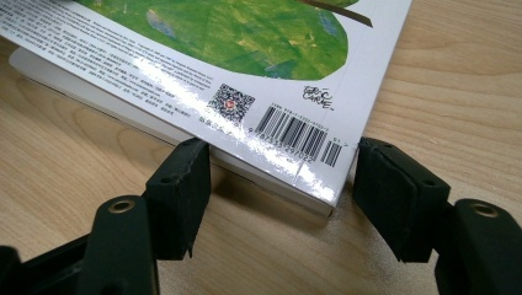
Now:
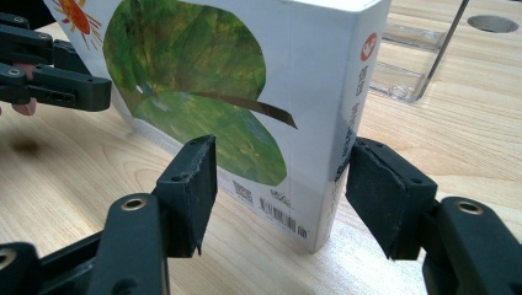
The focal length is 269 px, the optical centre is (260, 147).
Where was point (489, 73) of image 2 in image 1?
out of view
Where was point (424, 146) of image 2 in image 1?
[470, 40]
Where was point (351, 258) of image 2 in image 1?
hidden
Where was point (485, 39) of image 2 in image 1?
out of view
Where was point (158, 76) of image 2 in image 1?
out of view
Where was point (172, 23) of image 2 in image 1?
out of view
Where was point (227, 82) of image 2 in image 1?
out of view
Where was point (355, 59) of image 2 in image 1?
out of view
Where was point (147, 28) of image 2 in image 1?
out of view
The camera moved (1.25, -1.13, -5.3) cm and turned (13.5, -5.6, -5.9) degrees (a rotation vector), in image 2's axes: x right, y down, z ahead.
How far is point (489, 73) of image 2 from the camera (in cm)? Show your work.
Same point in image 1: out of view, so can't triangulate
Depth by eye ≈ 24.7 cm
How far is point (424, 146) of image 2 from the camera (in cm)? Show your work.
Same point in image 1: (470, 40)
Lens distortion: small
With the camera's turn undone = (470, 40) rotated by (-13.5, 5.6, 5.9) degrees = (509, 126)
Disparity in x = 509 - 424 = 85 px
Pixels from centre = 509 - 260 = 249 px
Depth = (focal length * move right - pixels from centre * move ahead) / disparity = (269 * 1.25 - 249 * (-5.3)) / 85 = (336.25 - (-1319.7)) / 85 = 1655.95 / 85 = 19.5 cm
